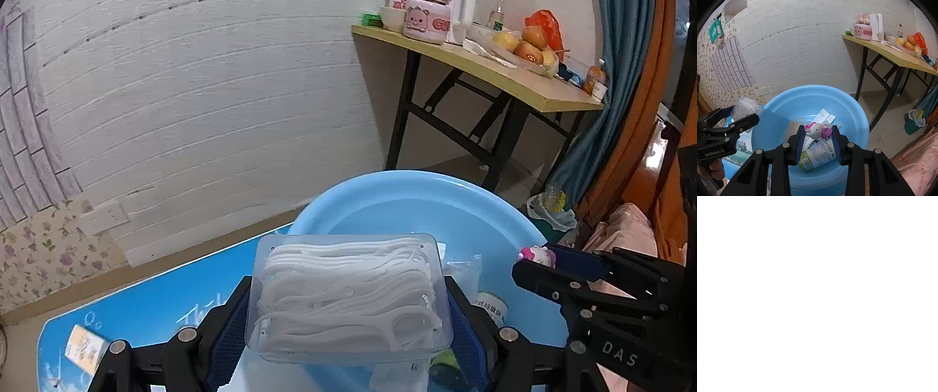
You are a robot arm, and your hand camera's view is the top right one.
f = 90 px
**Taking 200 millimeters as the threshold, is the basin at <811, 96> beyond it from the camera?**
yes

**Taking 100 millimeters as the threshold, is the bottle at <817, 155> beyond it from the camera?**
yes

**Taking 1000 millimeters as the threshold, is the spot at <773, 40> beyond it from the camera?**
no

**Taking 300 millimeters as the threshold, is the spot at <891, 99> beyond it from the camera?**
yes

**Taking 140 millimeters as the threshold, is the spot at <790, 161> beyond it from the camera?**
no

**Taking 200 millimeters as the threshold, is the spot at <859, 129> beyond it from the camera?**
no

